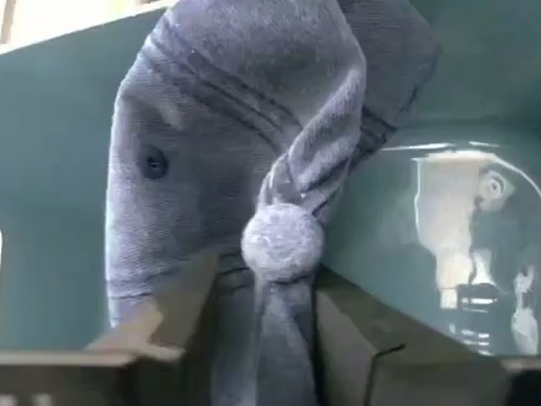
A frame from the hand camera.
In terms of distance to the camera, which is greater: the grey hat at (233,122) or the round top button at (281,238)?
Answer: The grey hat, it's more distant.
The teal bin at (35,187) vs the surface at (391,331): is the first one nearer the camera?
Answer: No
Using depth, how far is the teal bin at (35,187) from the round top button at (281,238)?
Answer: approx 15.9 centimetres
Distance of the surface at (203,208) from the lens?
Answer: It's about 10.2 centimetres away.
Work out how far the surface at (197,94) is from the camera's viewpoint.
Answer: Estimated at 9.5 centimetres.
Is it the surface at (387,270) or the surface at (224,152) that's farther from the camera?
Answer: That's the surface at (387,270).
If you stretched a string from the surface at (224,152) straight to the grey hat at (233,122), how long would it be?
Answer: 0.8 centimetres
